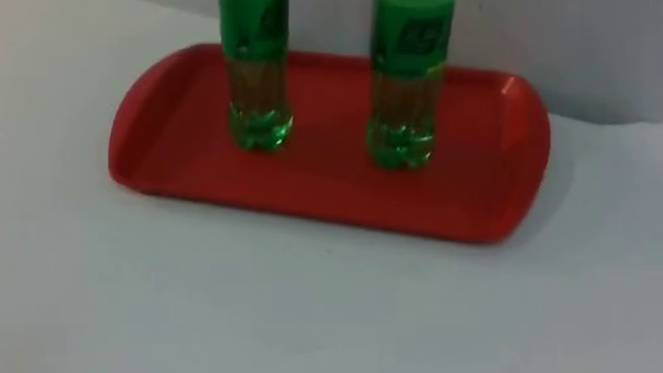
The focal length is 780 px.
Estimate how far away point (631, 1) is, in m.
0.679
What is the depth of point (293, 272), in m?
0.607
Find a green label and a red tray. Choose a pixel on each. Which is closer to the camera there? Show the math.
Green label: pixel (410, 39), depth: about 60.1 cm
Red tray: pixel (172, 148), depth: about 73.0 cm
Depths: 60.1 < 73.0
Answer: green label
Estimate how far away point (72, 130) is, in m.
0.768
